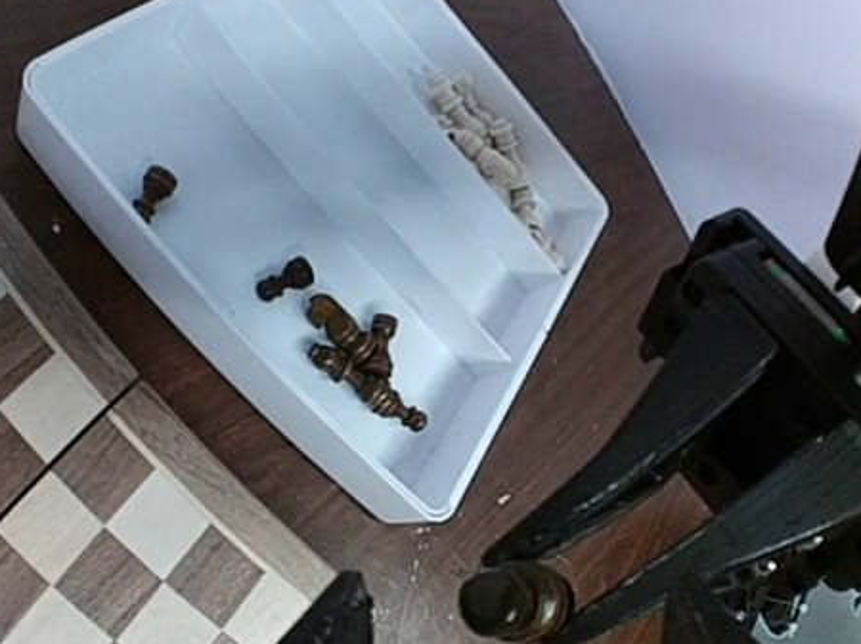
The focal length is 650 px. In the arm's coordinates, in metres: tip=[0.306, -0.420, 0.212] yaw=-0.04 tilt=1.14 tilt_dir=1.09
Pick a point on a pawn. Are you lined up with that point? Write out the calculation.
Pawn: at (297, 276)
Where the gripper would land if lowered vertically: (201, 583)
Error right in the picture ≈ 0.023 m
Error up in the picture ≈ 0.146 m
Picture right, in the arm's axes = (cos(yaw), sin(yaw)) = (cos(-0.04), sin(-0.04)) = (0.999, -0.040)
Picture up, in the arm's axes = (-sin(yaw), cos(yaw)) = (0.040, 0.999)
Move = error right × picture right + error up × picture up = 0.023 × (0.999, -0.040) + 0.146 × (0.040, 0.999) = (0.029, 0.145) m
New position = tip + move = (0.306, -0.420) + (0.029, 0.145) = (0.335, -0.275) m
Length of the move = √(0.029² + 0.145²) = 0.148 m
Lined up (within 0.02 m)? 0.148 ≥ 0.02, so no
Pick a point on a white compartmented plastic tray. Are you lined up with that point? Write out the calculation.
White compartmented plastic tray: at (289, 27)
Where the gripper would land if lowered vertically: (201, 583)
Error right in the picture ≈ -0.020 m (as if seen from straight overhead; perspective puts the point's pixel right of the landing spot)
Error up in the picture ≈ 0.297 m
Picture right, in the arm's axes = (cos(yaw), sin(yaw)) = (cos(-0.04), sin(-0.04)) = (0.999, -0.040)
Picture up, in the arm's axes = (-sin(yaw), cos(yaw)) = (0.040, 0.999)
Move = error right × picture right + error up × picture up = -0.020 × (0.999, -0.040) + 0.297 × (0.040, 0.999) = (-0.008, 0.298) m
New position = tip + move = (0.306, -0.420) + (-0.008, 0.298) = (0.298, -0.122) m
Length of the move = √((-0.008)² + 0.298²) = 0.298 m
Lined up (within 0.02 m)? 0.298 ≥ 0.02, so no
